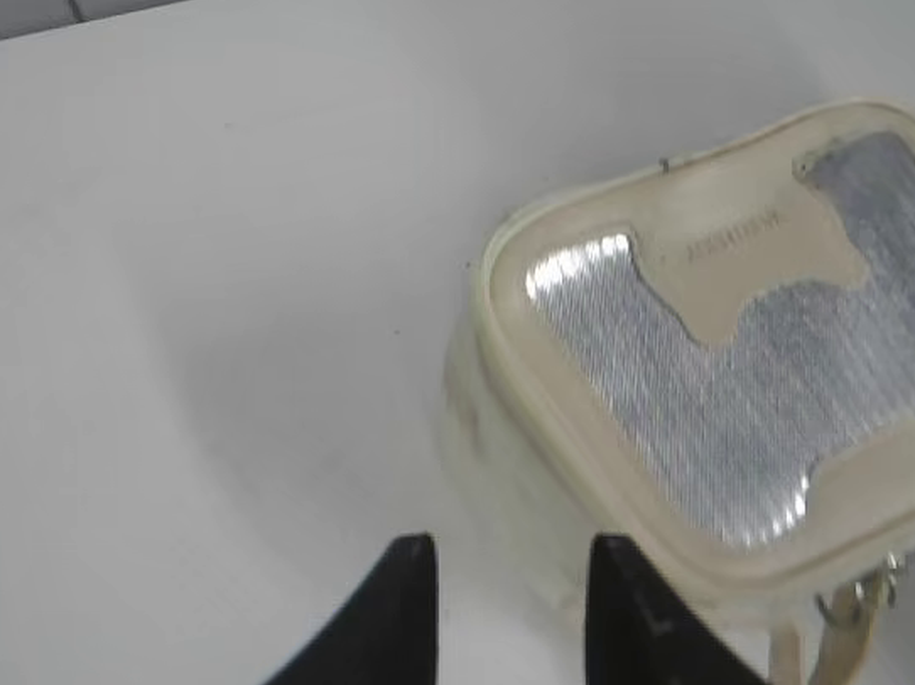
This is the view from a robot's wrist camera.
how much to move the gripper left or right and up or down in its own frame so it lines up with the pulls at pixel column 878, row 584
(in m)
It's 0.160 metres right and 0.140 metres down.

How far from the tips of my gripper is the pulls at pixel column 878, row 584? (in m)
That's about 0.295 metres.

